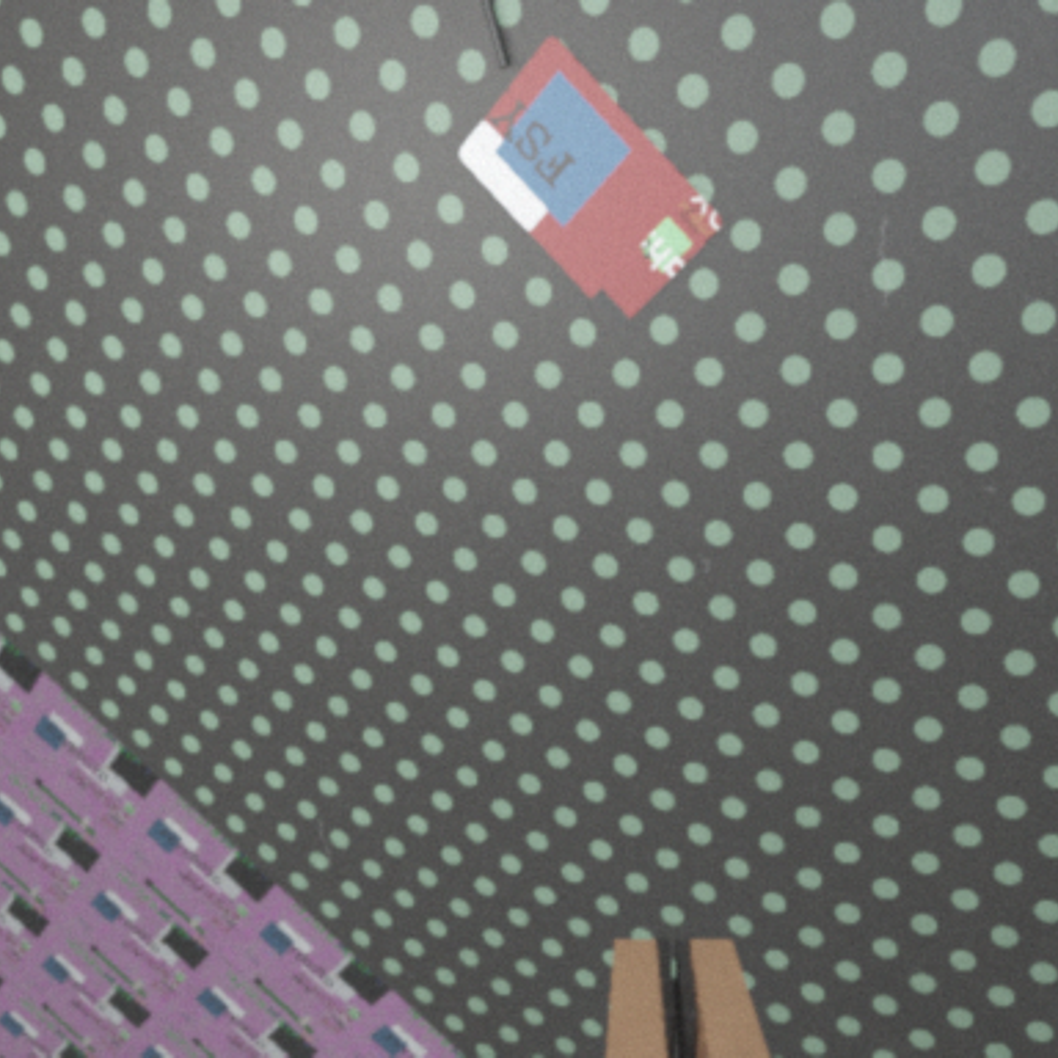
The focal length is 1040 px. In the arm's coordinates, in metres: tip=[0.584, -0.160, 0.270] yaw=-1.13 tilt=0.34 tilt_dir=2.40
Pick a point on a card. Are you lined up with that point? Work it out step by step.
Card: at (588, 183)
Where the gripper would land: (853, 452)
Gap right in the image ≈ -0.100 m
Gap up in the image ≈ 0.088 m
Image right, in the arm's axes = (cos(yaw), sin(yaw)) = (cos(-1.13), sin(-1.13)) = (0.427, -0.904)
Image up, in the arm's axes = (-sin(yaw), cos(yaw)) = (0.904, 0.427)
Move = gap right × image right + gap up × image up = -0.100 × (0.427, -0.904) + 0.088 × (0.904, 0.427) = (0.037, 0.128) m
Goal = tip + move = (0.584, -0.160) + (0.037, 0.128) = (0.621, -0.032) m
Length of the move = √(0.037² + 0.128²) = 0.133 m
Lined up (within 0.02 m)? 0.133 ≥ 0.02, so no
